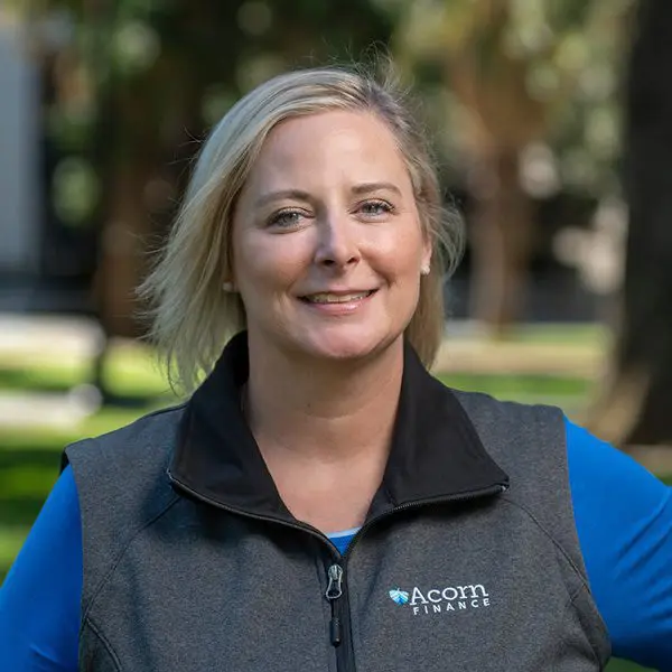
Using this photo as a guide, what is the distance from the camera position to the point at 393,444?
8.30ft

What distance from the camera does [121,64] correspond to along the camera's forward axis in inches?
837

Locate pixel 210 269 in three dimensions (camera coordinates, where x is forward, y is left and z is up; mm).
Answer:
(2719, 222, 117)

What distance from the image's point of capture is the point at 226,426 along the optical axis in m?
2.55

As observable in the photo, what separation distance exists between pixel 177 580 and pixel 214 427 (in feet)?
0.95

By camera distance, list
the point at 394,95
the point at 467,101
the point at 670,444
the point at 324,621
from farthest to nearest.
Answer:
the point at 467,101 → the point at 670,444 → the point at 394,95 → the point at 324,621

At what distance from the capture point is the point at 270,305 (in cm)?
249

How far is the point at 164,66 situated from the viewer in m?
21.7

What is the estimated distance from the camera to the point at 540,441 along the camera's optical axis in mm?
2510

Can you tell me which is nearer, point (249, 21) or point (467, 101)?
point (249, 21)

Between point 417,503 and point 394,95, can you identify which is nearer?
point 417,503

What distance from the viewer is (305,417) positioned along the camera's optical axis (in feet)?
8.41

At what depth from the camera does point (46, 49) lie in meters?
27.8

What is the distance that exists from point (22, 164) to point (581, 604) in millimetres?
40654

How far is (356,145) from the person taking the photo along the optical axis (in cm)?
250

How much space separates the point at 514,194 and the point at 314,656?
27055 mm

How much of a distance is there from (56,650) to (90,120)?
24610 millimetres

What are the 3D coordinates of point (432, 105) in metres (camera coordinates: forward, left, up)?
(33.62, -2.11, 5.02)

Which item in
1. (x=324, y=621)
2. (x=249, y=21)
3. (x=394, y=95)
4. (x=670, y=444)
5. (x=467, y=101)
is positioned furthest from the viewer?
(x=467, y=101)

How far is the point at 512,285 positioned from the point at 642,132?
18239mm

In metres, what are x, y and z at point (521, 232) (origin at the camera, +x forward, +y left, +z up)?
(29.48, -3.54, 1.98)

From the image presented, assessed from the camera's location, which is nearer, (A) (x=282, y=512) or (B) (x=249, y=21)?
(A) (x=282, y=512)

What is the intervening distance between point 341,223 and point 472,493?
1.54 feet
